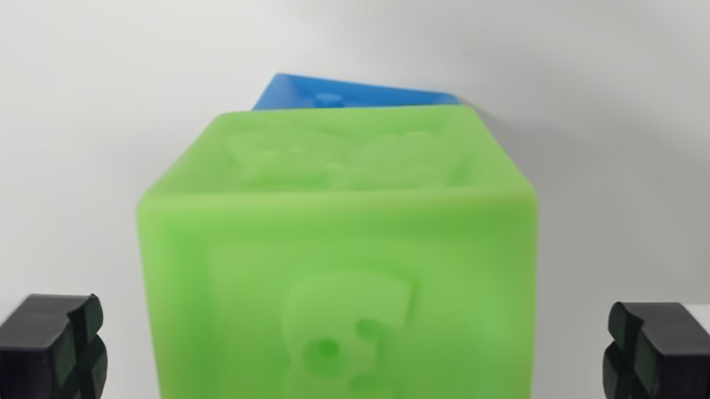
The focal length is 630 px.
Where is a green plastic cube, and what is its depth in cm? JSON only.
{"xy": [338, 256], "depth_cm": 9.0}
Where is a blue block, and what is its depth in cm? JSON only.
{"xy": [287, 90], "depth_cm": 16.7}
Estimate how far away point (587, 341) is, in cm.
20.8
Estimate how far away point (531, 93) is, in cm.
18.5
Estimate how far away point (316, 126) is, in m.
0.12
